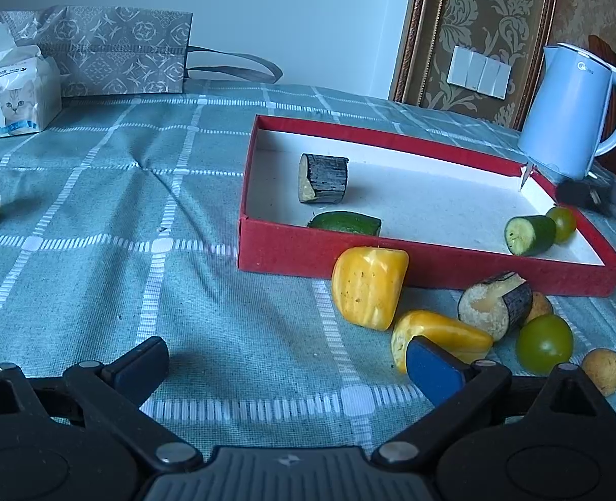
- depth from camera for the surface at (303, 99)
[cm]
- Close to 54.7 centimetres.
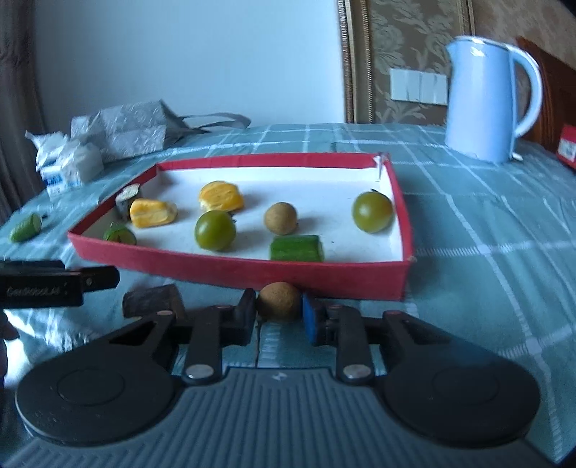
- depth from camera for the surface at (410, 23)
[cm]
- Close to 48.8 centimetres.
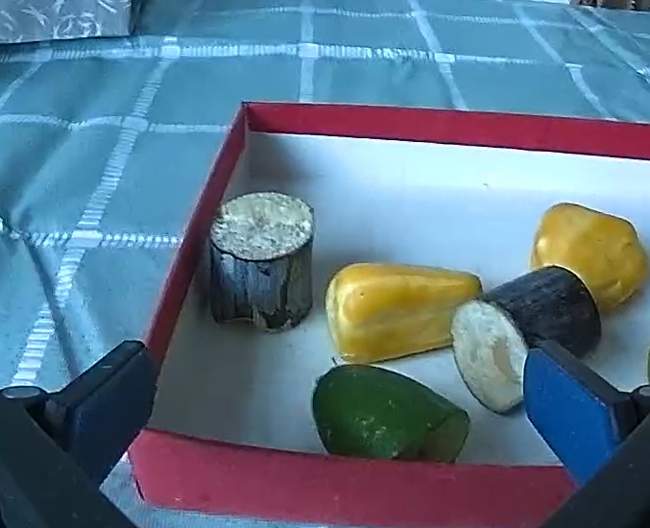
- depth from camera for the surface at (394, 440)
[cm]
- Close to 16.8 centimetres.
